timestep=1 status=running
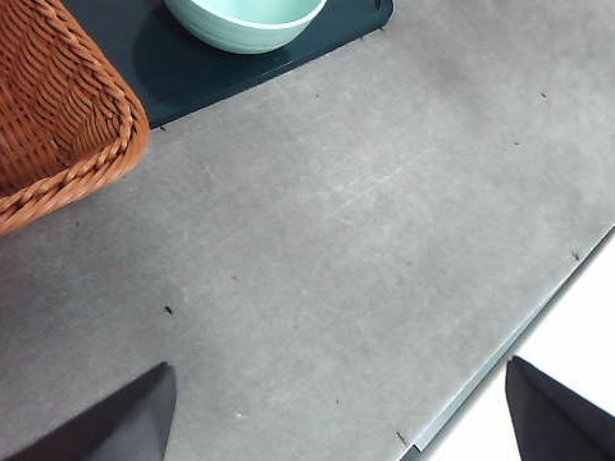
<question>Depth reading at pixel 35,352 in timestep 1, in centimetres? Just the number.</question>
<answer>31.3</answer>
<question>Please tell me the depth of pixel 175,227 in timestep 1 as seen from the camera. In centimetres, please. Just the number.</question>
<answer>36.5</answer>
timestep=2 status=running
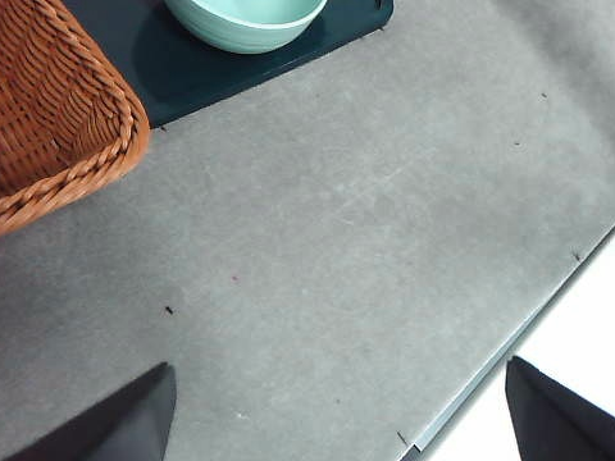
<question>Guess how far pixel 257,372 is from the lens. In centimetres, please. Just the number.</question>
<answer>34.4</answer>
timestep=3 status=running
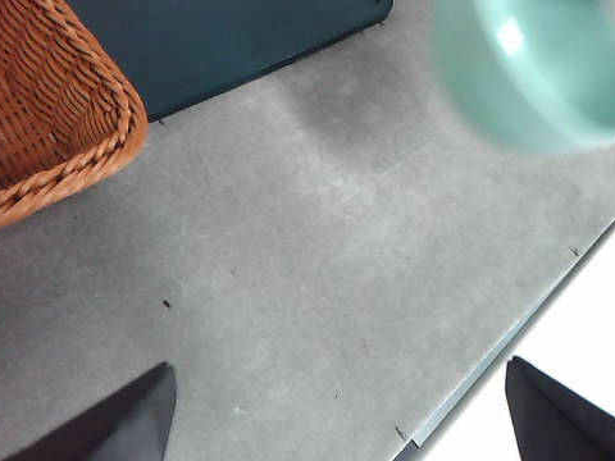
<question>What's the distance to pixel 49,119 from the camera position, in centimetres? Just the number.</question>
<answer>34.6</answer>
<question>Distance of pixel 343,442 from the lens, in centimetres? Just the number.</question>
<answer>34.1</answer>
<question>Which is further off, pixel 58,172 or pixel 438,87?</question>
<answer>pixel 438,87</answer>
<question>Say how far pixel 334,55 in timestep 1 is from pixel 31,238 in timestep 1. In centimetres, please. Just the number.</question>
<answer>26.4</answer>
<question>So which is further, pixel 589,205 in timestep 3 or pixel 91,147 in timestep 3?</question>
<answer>pixel 589,205 in timestep 3</answer>
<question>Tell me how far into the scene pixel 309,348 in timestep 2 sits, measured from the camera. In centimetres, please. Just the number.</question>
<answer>35.9</answer>
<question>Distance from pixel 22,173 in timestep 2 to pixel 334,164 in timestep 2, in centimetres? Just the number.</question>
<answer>19.9</answer>
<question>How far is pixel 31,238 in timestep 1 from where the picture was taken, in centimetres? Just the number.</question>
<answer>33.6</answer>
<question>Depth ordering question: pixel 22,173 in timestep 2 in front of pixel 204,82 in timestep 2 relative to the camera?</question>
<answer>yes</answer>
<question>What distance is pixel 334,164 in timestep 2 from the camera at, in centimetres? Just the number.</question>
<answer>42.2</answer>
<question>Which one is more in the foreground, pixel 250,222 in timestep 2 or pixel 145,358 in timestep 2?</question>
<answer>pixel 145,358 in timestep 2</answer>
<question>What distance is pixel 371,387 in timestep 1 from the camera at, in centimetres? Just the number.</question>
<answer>36.1</answer>
